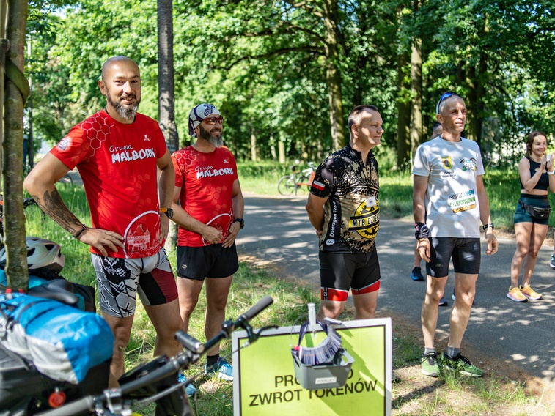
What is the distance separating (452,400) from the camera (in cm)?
425

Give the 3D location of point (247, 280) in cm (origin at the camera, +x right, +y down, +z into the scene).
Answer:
(-38, 91, 765)

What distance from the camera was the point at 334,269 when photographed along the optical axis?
4.19 metres

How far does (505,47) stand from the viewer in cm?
1417

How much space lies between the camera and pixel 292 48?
22594 mm

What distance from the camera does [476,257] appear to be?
469 centimetres

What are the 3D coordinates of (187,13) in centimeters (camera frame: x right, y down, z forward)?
(-287, -620, 1934)

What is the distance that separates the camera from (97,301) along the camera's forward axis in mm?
6242

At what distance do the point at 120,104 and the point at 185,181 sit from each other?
1.23 m

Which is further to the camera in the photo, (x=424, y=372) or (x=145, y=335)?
(x=145, y=335)

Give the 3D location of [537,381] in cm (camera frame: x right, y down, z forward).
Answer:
(198, 132, 461)

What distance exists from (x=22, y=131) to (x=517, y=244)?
5.56 meters

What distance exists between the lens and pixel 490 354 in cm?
516

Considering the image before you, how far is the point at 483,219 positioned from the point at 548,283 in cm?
298

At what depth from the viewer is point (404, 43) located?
49.9 ft

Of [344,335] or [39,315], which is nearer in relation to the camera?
[39,315]

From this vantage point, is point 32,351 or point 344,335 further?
point 344,335

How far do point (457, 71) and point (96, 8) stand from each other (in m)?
13.1

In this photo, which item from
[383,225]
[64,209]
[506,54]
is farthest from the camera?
[506,54]

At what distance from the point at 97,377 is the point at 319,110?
87.7 ft

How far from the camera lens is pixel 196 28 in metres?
18.9

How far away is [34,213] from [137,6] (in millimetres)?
10926

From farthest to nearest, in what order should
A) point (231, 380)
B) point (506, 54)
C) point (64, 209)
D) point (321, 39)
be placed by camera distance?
point (321, 39)
point (506, 54)
point (231, 380)
point (64, 209)
